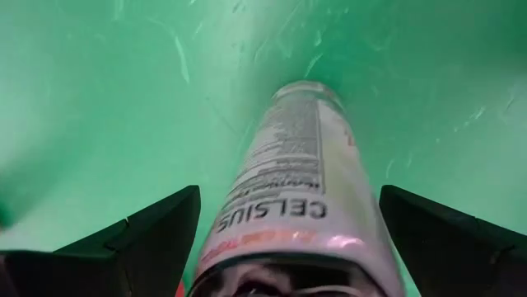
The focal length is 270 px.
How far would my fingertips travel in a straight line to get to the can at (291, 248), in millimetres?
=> 45
